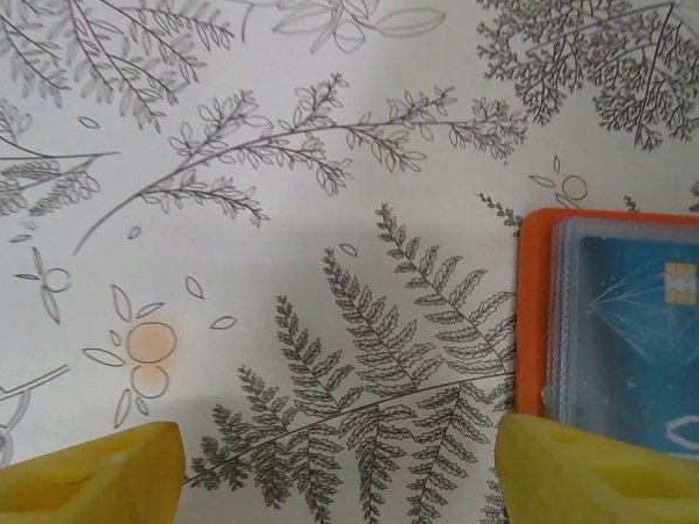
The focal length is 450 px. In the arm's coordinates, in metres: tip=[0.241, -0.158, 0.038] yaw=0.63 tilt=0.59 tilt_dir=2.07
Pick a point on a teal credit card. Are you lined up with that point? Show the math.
Teal credit card: pixel (631, 314)
Where the gripper would land: (330, 417)
Offset right in the image ~ 0.078 m
Offset up in the image ~ 0.026 m
Image right, in the arm's axes = (cos(yaw), sin(yaw)) = (cos(0.63), sin(0.63)) = (0.808, 0.589)
Image up, in the arm's axes = (-sin(yaw), cos(yaw)) = (-0.589, 0.808)
Move = offset right * image right + offset up * image up = 0.078 * (0.808, 0.589) + 0.026 * (-0.589, 0.808) = (0.048, 0.067) m
Target = tip + move = (0.241, -0.158) + (0.048, 0.067) = (0.289, -0.091) m
Distance to move = sqrt(0.048**2 + 0.067**2) = 0.082 m
Lined up (within 0.02 m)? 0.082 >= 0.02, so no
